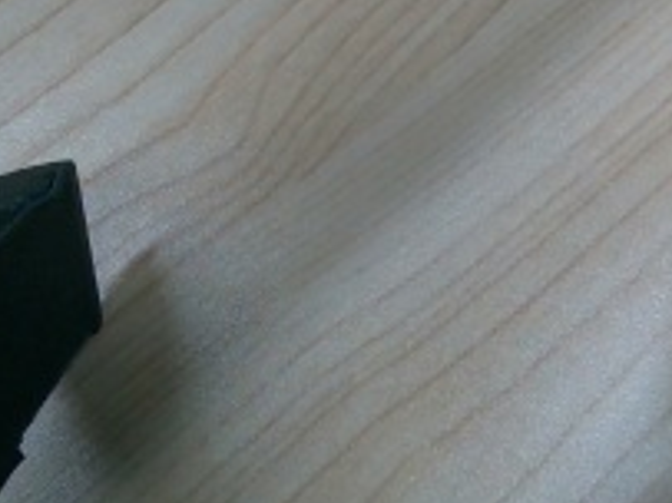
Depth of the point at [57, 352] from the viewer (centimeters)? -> 8.2 cm
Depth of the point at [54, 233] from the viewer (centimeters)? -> 8.0 cm
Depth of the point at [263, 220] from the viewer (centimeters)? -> 10.6 cm
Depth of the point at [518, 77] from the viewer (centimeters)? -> 11.1 cm
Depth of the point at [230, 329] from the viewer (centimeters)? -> 10.1 cm
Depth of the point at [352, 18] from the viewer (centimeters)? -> 11.6 cm
